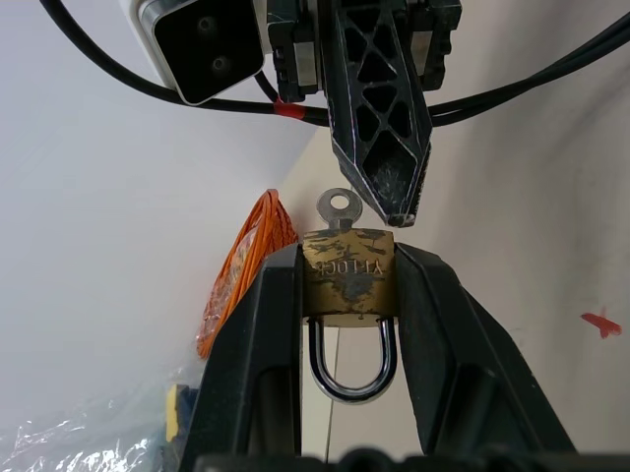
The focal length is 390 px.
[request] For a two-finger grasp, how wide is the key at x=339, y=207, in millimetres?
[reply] Approximately 12 millimetres.
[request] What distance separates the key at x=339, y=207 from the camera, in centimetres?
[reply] Approximately 10.7 centimetres.
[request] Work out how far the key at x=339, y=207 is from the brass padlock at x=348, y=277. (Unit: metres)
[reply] Approximately 0.023 metres.
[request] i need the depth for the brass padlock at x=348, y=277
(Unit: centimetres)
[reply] Approximately 9.1 centimetres.
